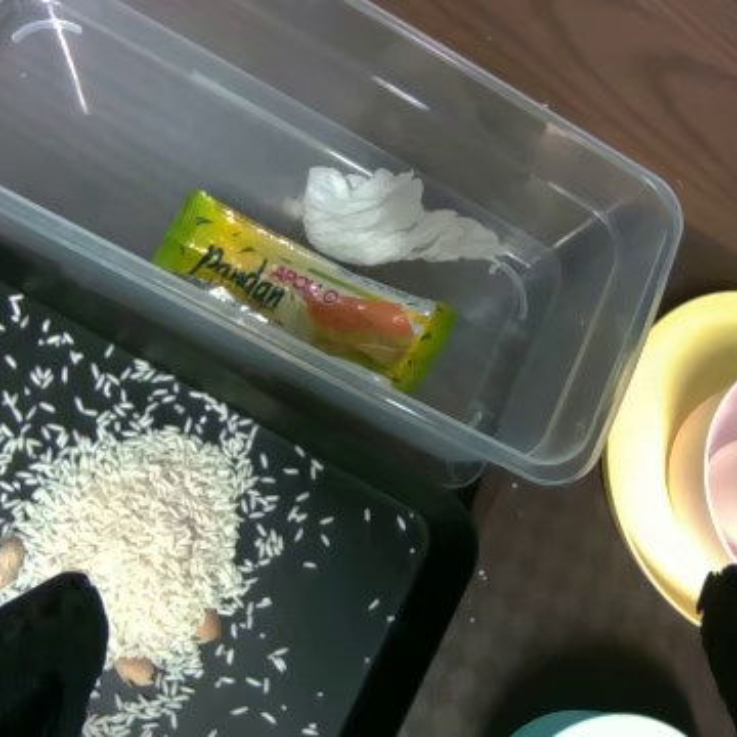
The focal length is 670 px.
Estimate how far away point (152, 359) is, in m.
0.301
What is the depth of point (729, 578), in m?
0.090
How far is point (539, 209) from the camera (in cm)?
30.7
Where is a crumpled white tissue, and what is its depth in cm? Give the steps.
Pixel: (389, 215)
Edge pixels: (301, 215), (477, 221)
Apparent span = √((477 − 301)² + (221 − 215)²) = 176 px
True span ≈ 8.5 cm
Distance = focal length × true span ÷ apparent span = 670 × 8.5 ÷ 176 = 32.4 cm
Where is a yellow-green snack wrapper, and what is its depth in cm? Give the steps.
Pixel: (308, 312)
Edge pixels: (173, 227), (434, 354)
Apparent span = √((434 − 173)² + (354 − 227)²) = 290 px
True span ≈ 13.2 cm
Distance = focal length × true span ÷ apparent span = 670 × 13.2 ÷ 290 = 30.5 cm
